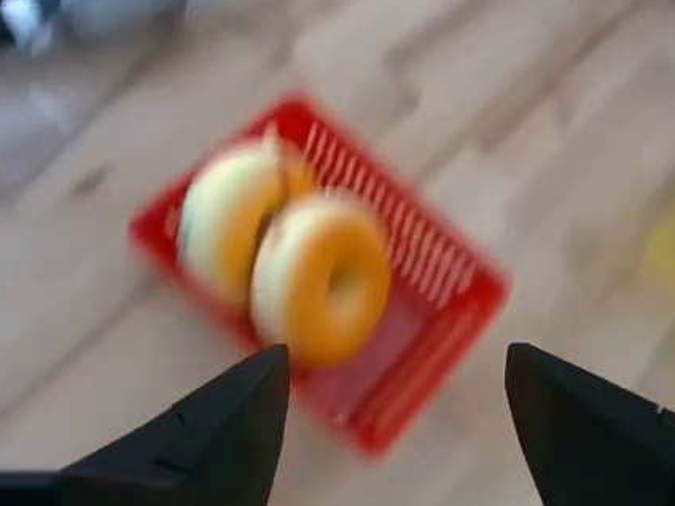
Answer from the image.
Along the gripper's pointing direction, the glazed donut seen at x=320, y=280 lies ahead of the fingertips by 0.113 m.
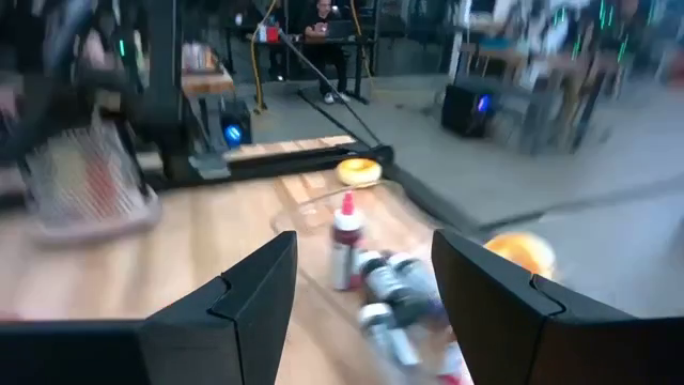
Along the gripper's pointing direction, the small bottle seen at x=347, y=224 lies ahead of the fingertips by 0.243 m.
